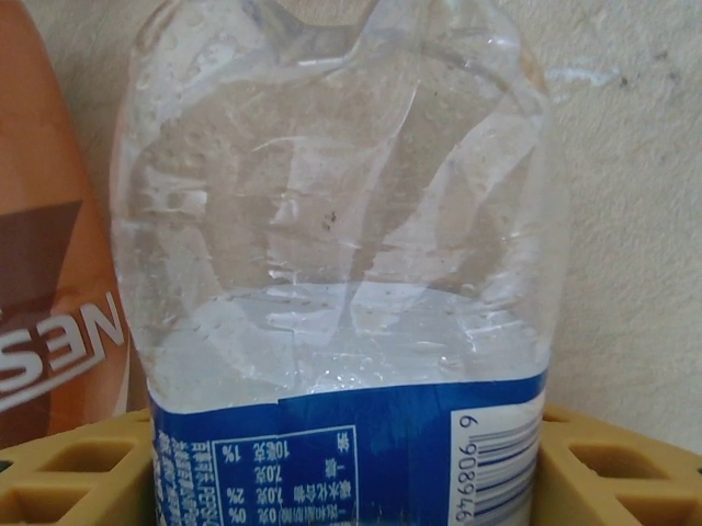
(1) Let me know the depth of the blue-labelled bottle located at [341, 219].
Solution: 2.5 inches
(2) Is the point at [110, 60] further away from the camera than the point at [244, 259]? Yes or no?
Solution: Yes
(3) Say the depth of the point at [664, 312].
Solution: 3.3 inches
(4) What depth would a depth sensor at the camera report for the point at [661, 124]?
Solution: 3.1 inches
(5) From where this photo was taken, how far away is the point at [264, 157]?
Solution: 2.6 inches
